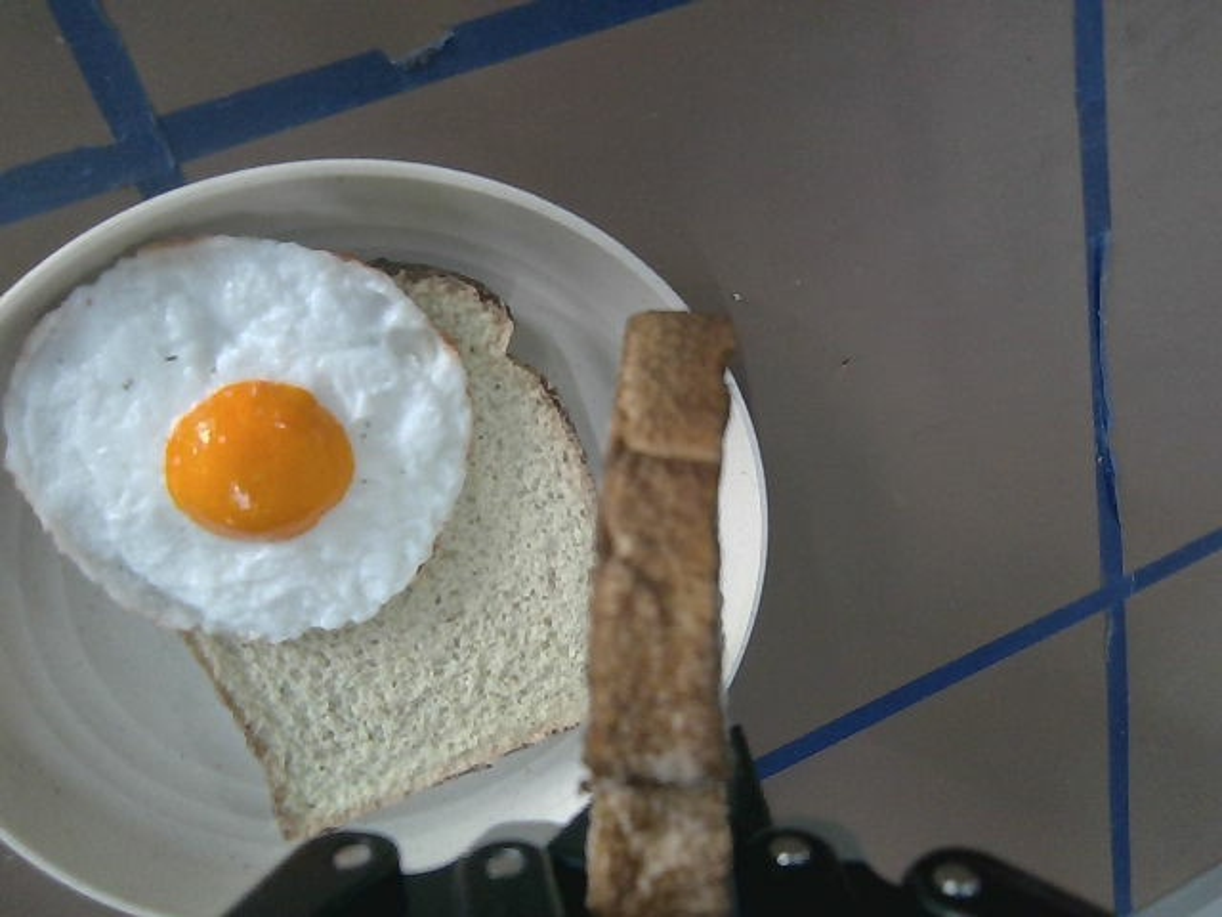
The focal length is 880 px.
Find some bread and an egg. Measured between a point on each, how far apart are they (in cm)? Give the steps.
Bread: pixel (659, 845), depth ≈ 10.7 cm
Egg: pixel (239, 411), depth ≈ 17.8 cm
Offset in the image plane ≈ 9.9 cm
Depth offset = 17.8 − 10.7 = 7.1 cm
Straight-line distance = √(offset in the image plane² + depth offset²) = √(9.9² + 7.1²) = 12.2 cm
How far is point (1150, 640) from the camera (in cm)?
34.5
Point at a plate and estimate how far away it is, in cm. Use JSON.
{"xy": [134, 791], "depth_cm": 21.9}
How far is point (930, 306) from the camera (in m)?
0.262
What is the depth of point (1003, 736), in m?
0.336
